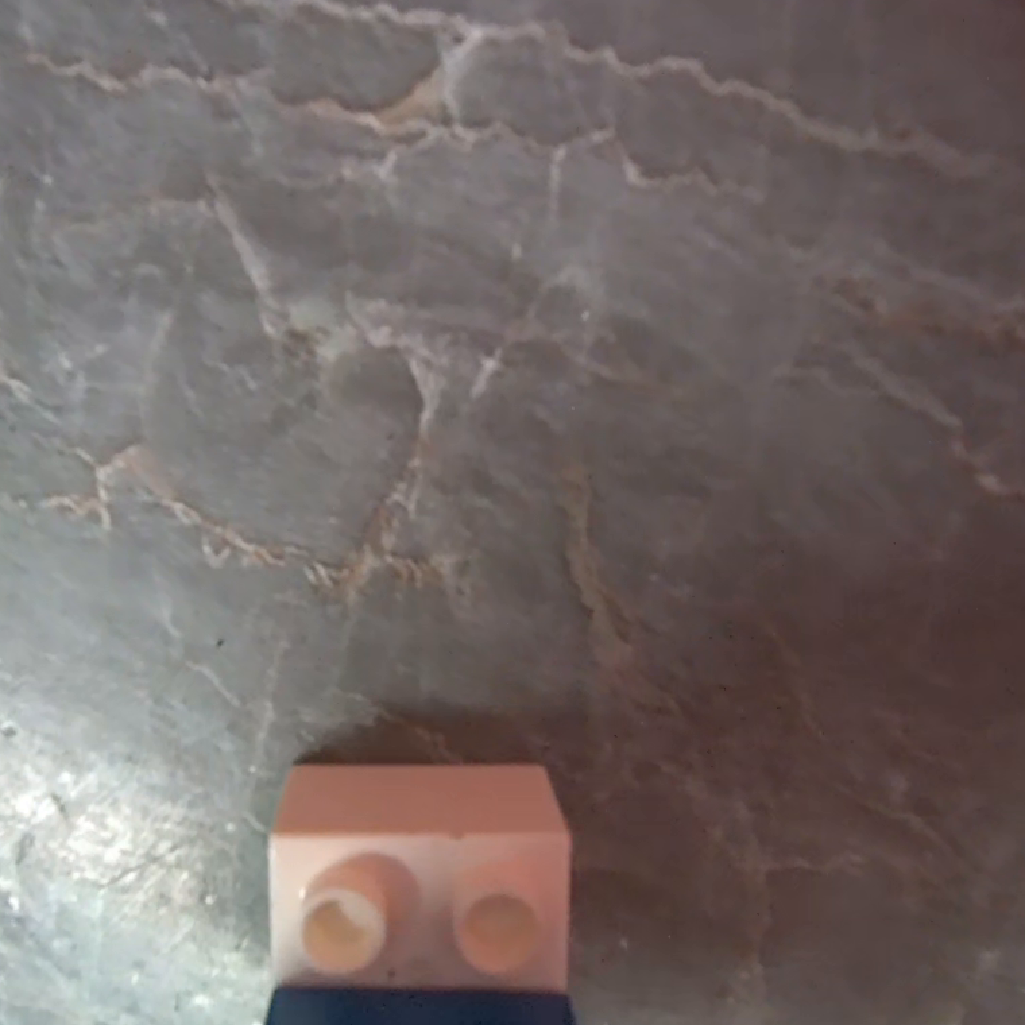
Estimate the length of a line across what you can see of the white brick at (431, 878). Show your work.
Real size ≈ 3.1 cm
Opposite edges: (270, 878), (569, 878)
Size in the image = 569 − 270 = 299 px
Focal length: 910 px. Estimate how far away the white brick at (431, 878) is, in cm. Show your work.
Distance = focal length × real size ÷ size in the image = 910 × 3.1 ÷ 299 = 9.4 cm
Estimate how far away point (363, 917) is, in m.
0.095
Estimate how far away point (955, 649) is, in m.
0.111
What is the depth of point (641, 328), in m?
0.104
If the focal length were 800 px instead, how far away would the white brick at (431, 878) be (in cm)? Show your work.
Distance = focal length × real size ÷ size in the image = 800 × 3.1 ÷ 299 = 8.3 cm
